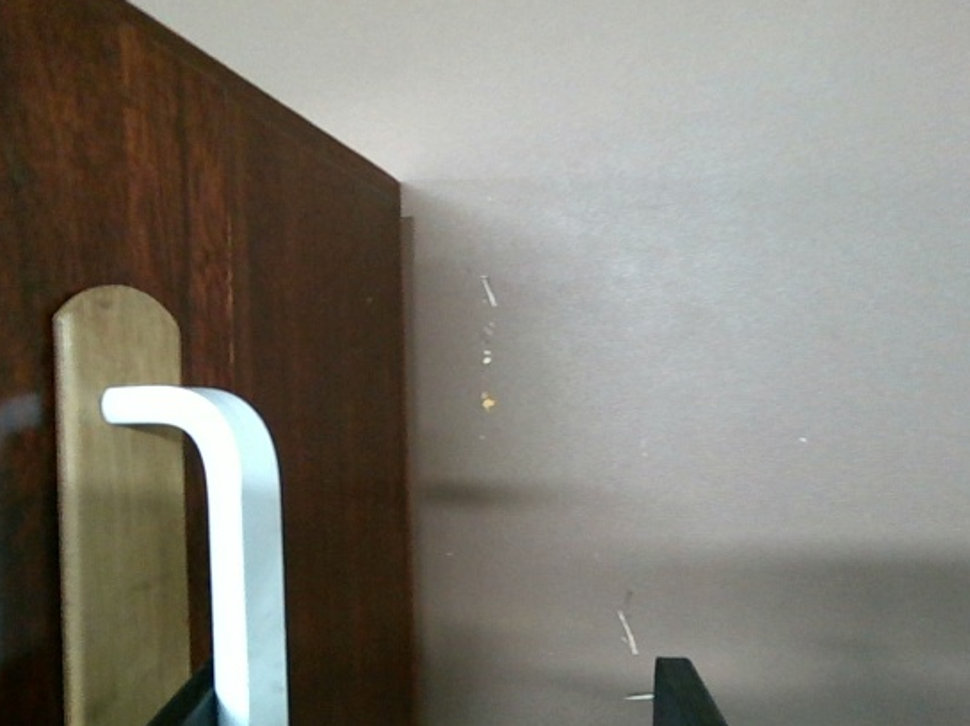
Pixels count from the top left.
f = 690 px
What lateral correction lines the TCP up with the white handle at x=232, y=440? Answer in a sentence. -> The side offset from the fingertips to the white handle at x=232, y=440 works out to 0.039 m left.
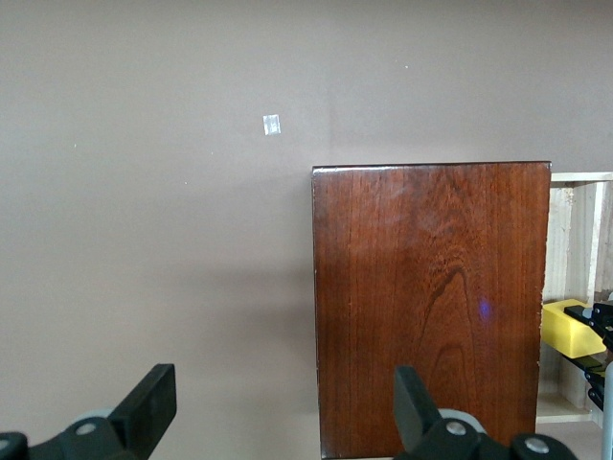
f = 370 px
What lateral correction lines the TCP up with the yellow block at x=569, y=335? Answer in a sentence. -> The side offset from the fingertips to the yellow block at x=569, y=335 works out to 0.327 m right.
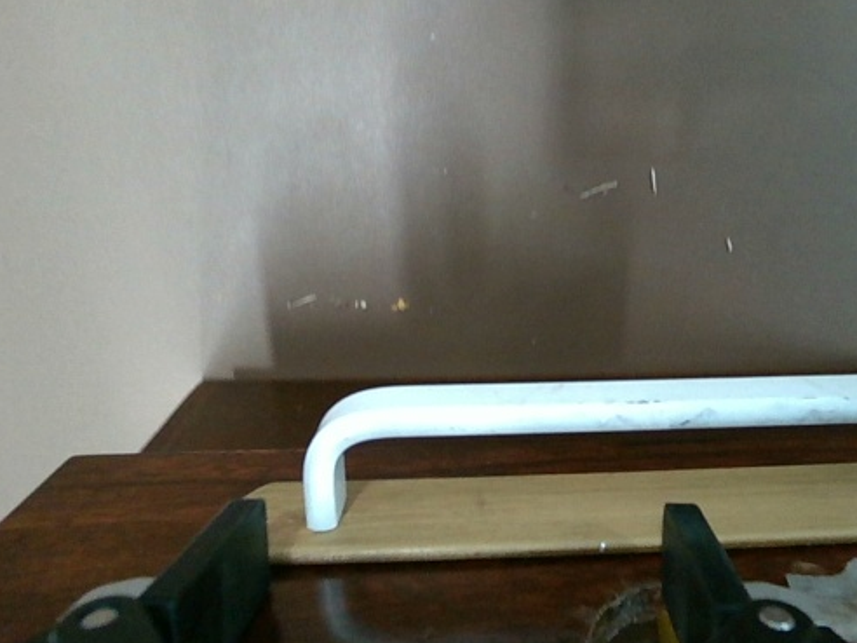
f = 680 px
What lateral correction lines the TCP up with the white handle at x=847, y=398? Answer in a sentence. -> The side offset from the fingertips to the white handle at x=847, y=398 works out to 0.093 m right.
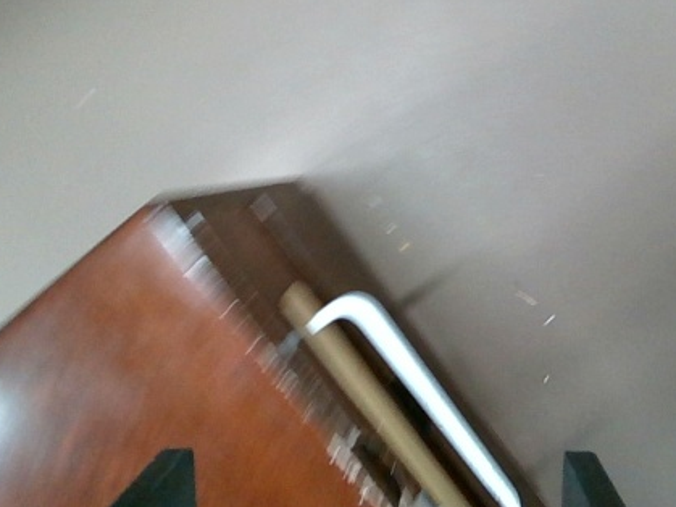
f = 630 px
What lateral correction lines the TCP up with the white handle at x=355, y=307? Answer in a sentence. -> The side offset from the fingertips to the white handle at x=355, y=307 works out to 0.024 m left.
